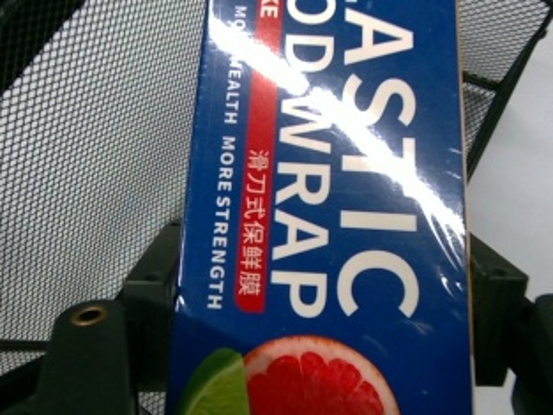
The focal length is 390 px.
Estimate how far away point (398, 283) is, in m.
0.069
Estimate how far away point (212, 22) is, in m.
0.079
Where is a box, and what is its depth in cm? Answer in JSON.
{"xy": [320, 338], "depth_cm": 6.7}
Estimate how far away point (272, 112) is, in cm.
7.5
